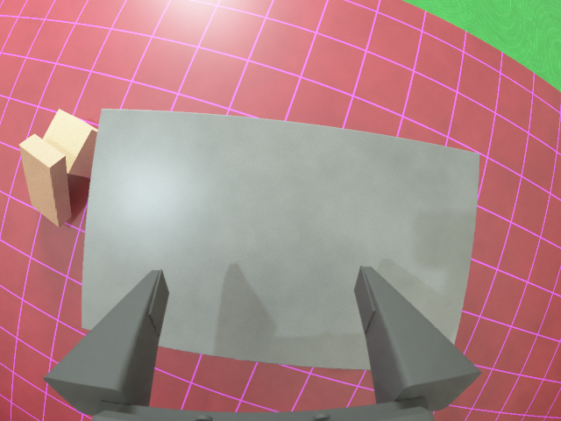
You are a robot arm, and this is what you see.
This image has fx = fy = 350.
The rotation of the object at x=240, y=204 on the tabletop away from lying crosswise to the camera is 7°.
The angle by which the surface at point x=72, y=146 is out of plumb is 90°.
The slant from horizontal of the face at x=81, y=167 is 90°.
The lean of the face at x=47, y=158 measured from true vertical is 46°.
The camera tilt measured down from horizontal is 88°.
